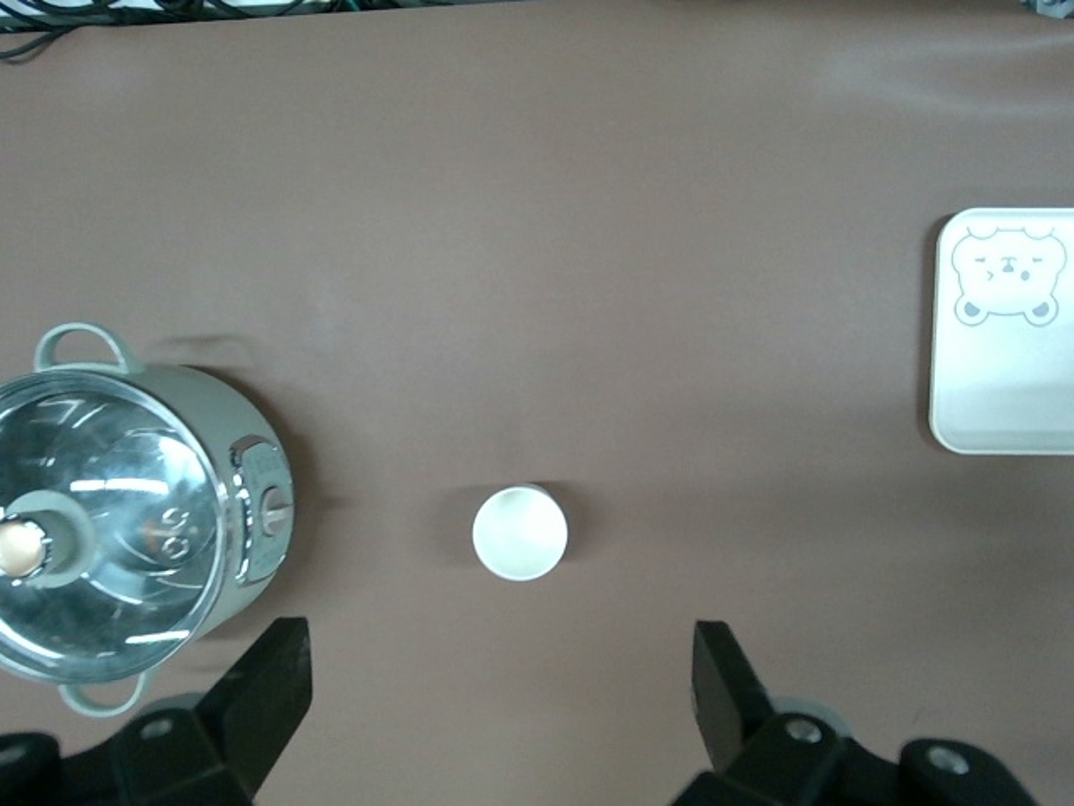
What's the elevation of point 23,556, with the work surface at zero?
19.4 cm

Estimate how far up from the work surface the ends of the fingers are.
44.7 cm

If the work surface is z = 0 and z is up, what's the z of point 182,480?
5.3 cm

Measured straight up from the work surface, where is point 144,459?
5.2 cm

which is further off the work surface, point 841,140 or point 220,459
point 220,459

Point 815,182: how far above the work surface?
0.0 cm

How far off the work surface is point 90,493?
5.6 cm

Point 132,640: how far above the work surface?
10.4 cm

